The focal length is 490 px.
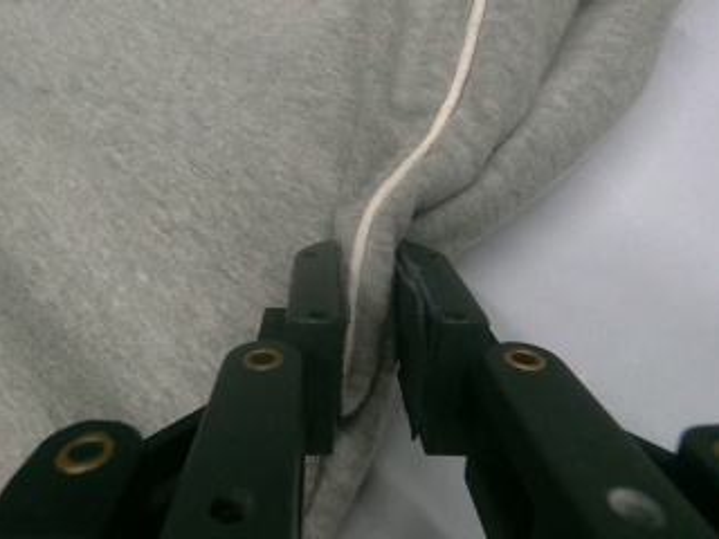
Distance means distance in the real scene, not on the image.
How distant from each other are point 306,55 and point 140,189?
2.07 inches

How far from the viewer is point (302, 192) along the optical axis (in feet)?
0.349

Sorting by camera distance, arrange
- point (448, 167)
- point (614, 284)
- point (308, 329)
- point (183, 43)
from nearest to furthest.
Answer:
1. point (308, 329)
2. point (448, 167)
3. point (614, 284)
4. point (183, 43)

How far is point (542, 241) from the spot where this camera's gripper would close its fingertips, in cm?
4.5

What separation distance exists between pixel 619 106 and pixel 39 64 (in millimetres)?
161

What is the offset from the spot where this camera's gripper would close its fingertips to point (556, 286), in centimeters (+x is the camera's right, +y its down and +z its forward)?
(4.4, -0.3, 0.3)

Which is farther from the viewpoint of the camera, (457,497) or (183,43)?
(183,43)

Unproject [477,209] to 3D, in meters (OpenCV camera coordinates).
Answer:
(0.023, -0.012, 0.098)

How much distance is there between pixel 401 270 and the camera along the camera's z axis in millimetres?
88

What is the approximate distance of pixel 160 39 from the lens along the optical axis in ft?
0.460

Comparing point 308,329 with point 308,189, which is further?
point 308,189

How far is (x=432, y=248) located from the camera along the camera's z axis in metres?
0.099

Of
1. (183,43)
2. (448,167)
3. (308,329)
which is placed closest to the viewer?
(308,329)

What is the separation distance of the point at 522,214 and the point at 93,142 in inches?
4.47

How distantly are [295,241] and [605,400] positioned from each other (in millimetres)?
73

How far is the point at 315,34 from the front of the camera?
12.1cm

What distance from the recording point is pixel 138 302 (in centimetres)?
10.3

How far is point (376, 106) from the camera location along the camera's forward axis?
0.337 feet

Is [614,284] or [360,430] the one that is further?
[614,284]

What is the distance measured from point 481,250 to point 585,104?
0.121 ft

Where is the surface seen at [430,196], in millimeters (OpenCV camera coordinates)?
(13, -14, 94)

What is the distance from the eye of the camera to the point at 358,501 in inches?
3.54

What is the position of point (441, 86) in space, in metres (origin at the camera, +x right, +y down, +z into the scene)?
(0.016, -0.036, 0.097)

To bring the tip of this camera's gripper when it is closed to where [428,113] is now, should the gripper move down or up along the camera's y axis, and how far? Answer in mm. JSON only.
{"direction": "up", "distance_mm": 37}

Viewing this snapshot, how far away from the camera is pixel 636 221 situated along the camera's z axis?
121 mm

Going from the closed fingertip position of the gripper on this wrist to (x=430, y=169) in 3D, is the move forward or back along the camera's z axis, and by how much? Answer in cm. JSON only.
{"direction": "back", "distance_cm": 2.0}
